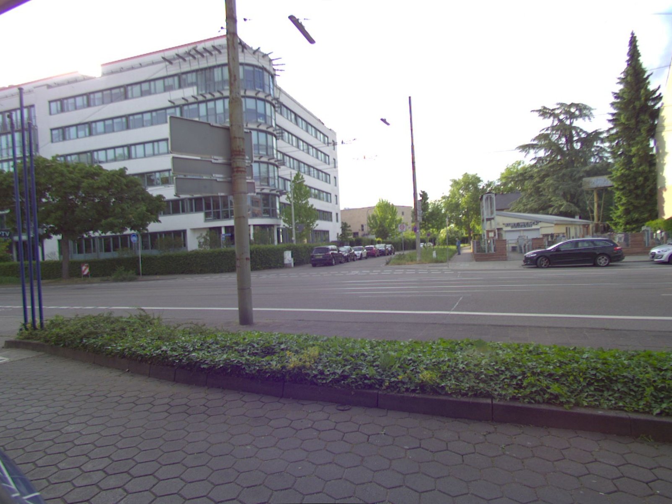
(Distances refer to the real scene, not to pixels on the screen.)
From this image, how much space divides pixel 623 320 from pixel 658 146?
3807 centimetres

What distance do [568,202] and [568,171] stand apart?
30.4 ft

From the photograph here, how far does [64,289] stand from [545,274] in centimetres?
2769

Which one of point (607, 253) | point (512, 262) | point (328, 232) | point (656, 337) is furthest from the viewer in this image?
point (328, 232)

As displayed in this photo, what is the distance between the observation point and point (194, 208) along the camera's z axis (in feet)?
139

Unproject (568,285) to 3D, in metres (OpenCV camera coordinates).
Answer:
(7.56, 1.08, 13.80)

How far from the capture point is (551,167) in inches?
2894

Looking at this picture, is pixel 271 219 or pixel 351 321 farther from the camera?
pixel 271 219

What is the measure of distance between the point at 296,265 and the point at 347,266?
4.55 metres

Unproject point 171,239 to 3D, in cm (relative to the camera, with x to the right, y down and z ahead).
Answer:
(-1626, -123, 4103)

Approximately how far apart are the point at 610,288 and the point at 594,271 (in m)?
8.01

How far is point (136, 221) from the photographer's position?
98.4ft

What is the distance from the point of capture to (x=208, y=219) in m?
44.9

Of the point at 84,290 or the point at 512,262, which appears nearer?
the point at 84,290

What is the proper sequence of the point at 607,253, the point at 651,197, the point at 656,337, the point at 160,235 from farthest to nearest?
the point at 160,235
the point at 651,197
the point at 607,253
the point at 656,337

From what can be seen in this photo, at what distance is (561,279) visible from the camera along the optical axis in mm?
15958

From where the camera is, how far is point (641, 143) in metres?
37.7

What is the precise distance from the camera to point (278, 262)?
33.7m

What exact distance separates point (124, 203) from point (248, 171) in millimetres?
25628

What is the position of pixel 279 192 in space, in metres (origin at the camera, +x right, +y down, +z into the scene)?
(-5.88, -5.98, 43.09)

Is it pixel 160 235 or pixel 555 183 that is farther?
pixel 555 183

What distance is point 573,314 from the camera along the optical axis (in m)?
9.34

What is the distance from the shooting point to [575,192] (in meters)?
67.6
